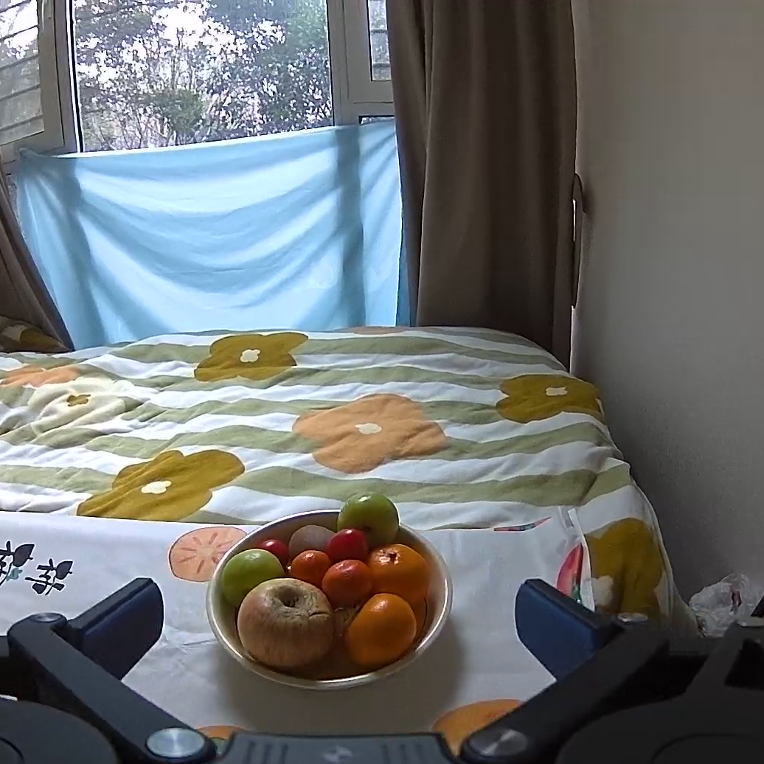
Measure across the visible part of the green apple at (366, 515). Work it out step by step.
True size ≈ 5.2 cm
Edge pixels: (344, 502), (396, 534)
Apparent size = √((396 - 344)² + (534 - 502)²) = 61 px
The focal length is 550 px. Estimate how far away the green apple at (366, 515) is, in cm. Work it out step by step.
Distance = focal length × true size / apparent size = 550 × 5.2 / 61 = 46.9 cm
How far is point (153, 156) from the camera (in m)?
1.499
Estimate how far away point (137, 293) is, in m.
1.728
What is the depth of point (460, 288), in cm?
153.8
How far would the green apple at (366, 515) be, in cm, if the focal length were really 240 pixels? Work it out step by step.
Distance = focal length × true size / apparent size = 240 × 5.2 / 61 = 20.5 cm
